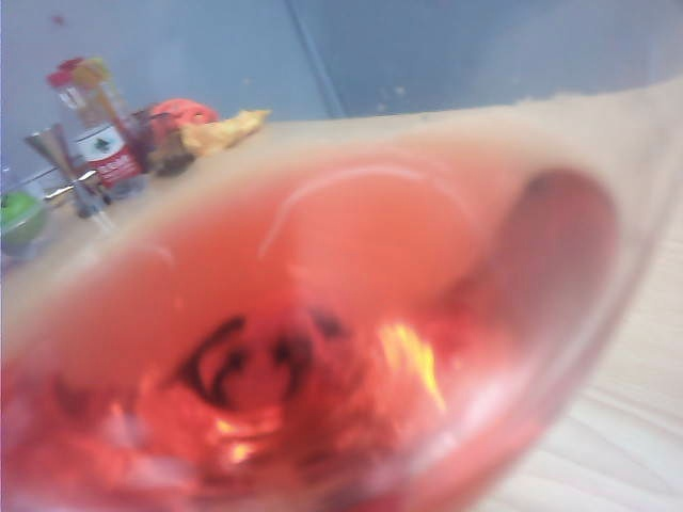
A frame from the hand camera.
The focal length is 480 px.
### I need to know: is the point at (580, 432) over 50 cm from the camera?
no

